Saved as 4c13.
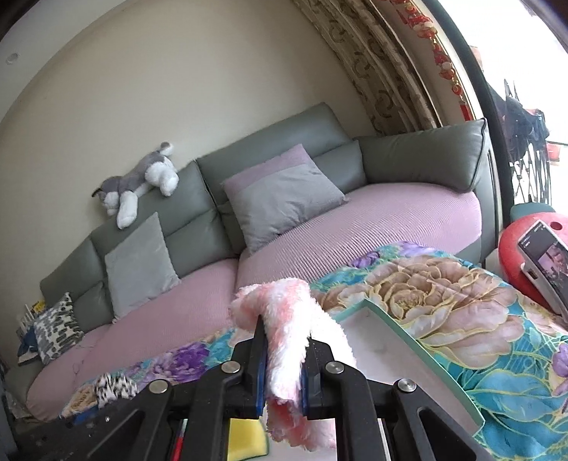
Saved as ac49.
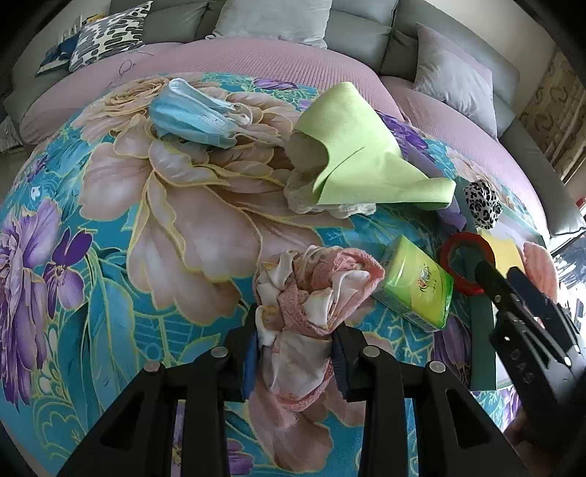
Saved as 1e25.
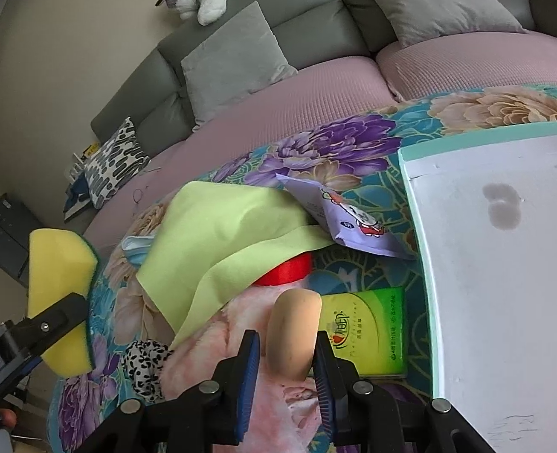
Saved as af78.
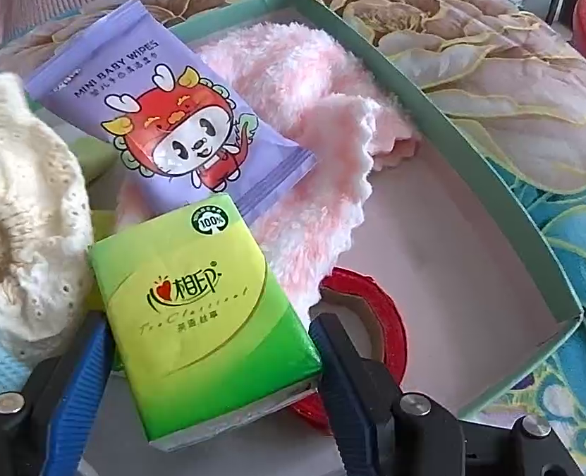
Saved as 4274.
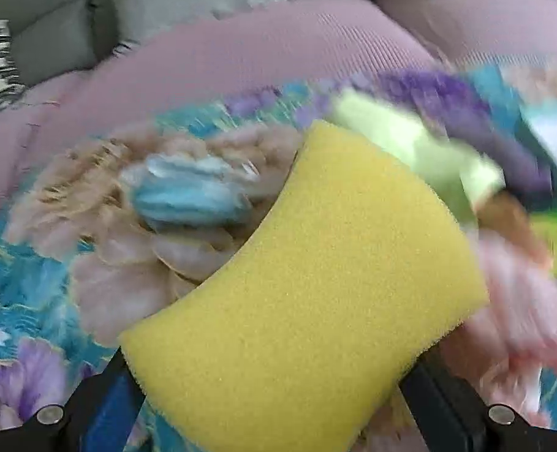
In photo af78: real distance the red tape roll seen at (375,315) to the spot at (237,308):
6cm
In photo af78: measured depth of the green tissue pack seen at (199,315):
11cm
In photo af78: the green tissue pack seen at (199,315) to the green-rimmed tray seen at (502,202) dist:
12cm
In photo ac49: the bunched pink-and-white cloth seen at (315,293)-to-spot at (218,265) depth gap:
4cm
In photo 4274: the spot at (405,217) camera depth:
10cm
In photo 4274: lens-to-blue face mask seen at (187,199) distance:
28cm
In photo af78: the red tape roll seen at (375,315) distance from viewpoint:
15cm
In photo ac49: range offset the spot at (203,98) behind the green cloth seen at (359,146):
4cm
